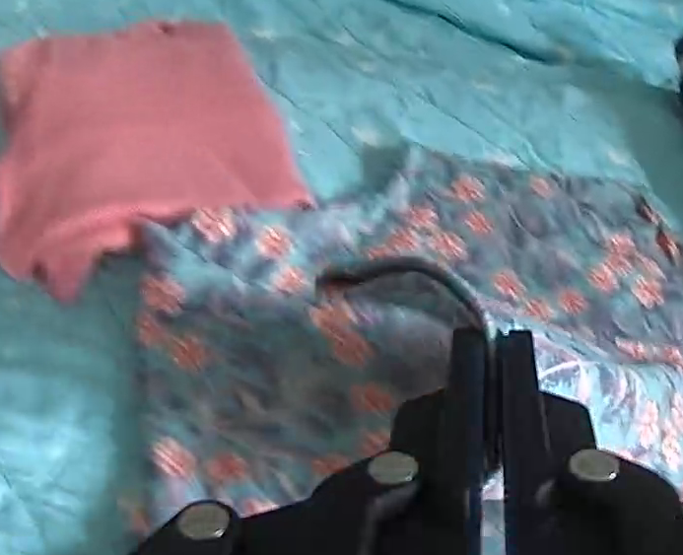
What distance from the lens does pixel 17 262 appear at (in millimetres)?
292

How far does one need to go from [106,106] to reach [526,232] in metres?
0.27

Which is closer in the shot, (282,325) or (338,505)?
(338,505)

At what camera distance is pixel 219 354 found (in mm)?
281

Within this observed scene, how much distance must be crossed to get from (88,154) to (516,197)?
0.856ft

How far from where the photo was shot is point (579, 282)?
1.110ft

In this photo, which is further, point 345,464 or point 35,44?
point 35,44

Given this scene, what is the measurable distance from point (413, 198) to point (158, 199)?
151 mm

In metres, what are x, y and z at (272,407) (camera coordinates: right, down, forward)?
(-0.033, 0.058, 0.271)

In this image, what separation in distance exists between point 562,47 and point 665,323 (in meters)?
0.44

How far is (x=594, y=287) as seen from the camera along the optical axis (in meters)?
0.34

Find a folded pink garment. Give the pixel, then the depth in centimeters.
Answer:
(133, 147), 32.8 centimeters

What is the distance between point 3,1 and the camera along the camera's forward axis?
555 mm

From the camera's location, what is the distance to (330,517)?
8.0 centimetres

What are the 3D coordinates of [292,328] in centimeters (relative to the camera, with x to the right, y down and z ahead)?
(-2.4, 2.5, 29.6)

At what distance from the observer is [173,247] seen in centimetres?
29.3

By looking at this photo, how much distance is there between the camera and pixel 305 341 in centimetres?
29.3

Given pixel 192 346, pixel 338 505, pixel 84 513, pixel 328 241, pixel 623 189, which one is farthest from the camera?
pixel 623 189
